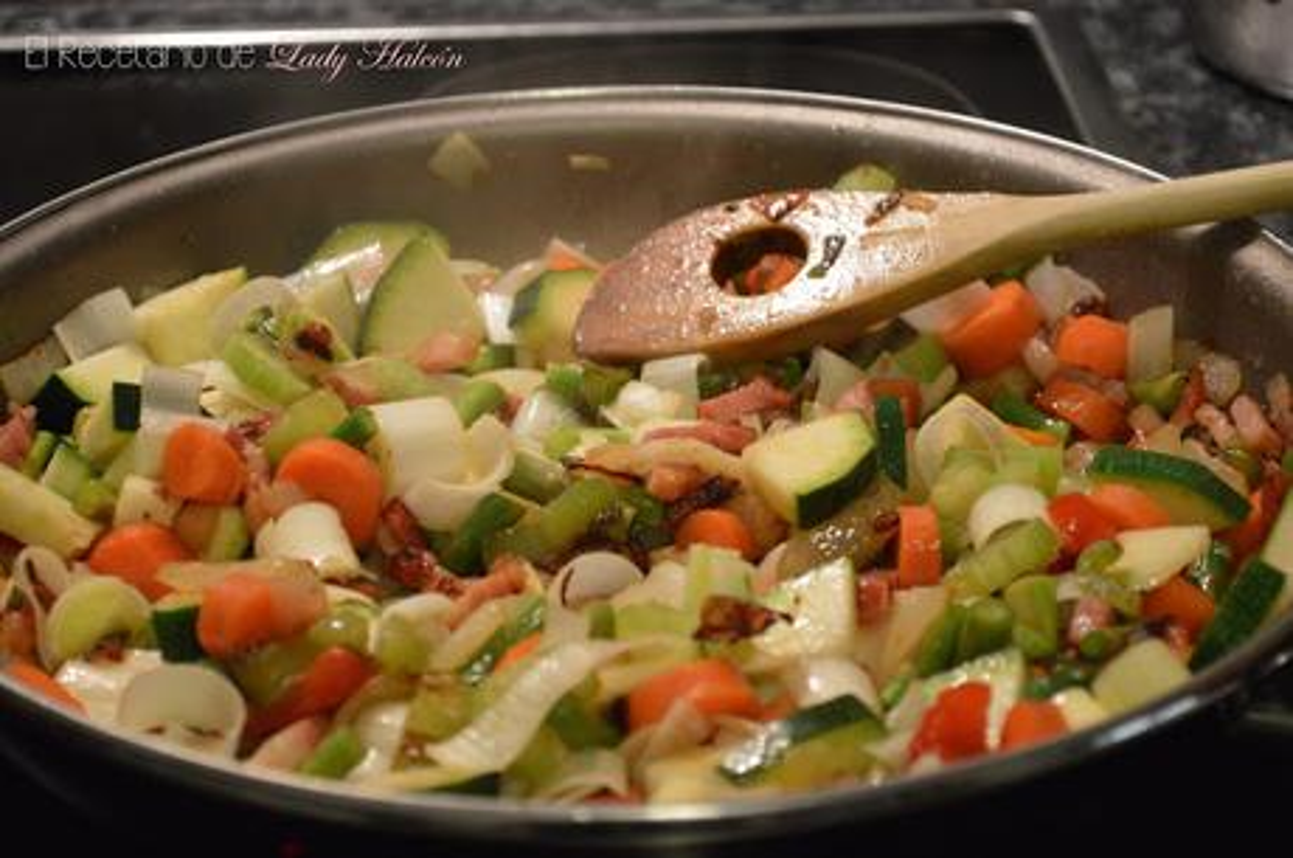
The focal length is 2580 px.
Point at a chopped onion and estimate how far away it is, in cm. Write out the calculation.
Pixel: (521, 710)
Edges: (448, 766), (605, 642)
Size in pixels = √((605 - 448)² + (766 - 642)²) = 200 px
Actual size ≈ 4.0 cm
Distance from the camera = focal length × actual size / size in pixels = 2580 × 4.0 / 200 = 51.6 cm
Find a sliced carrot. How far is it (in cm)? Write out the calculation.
Pixel: (695, 690)
Edges: (631, 699), (751, 687)
Size in pixels = √((751 - 631)² + (699 - 687)²) = 121 px
Actual size ≈ 2.5 cm
Distance from the camera = focal length × actual size / size in pixels = 2580 × 2.5 / 121 = 53.3 cm
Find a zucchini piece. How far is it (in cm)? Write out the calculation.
Pixel: (796, 741)
Edges: (720, 772), (881, 724)
Size in pixels = √((881 - 720)² + (772 - 724)²) = 168 px
Actual size ≈ 3.3 cm
Distance from the camera = focal length × actual size / size in pixels = 2580 × 3.3 / 168 = 50.7 cm
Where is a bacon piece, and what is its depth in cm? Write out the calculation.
Pixel: (709, 434)
Edges: (650, 431), (754, 437)
Size in pixels = √((754 - 650)² + (437 - 431)²) = 104 px
Actual size ≈ 2.5 cm
Distance from the camera = focal length × actual size / size in pixels = 2580 × 2.5 / 104 = 62.0 cm
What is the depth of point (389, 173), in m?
0.732
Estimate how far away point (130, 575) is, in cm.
59.4
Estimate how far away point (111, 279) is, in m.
0.688
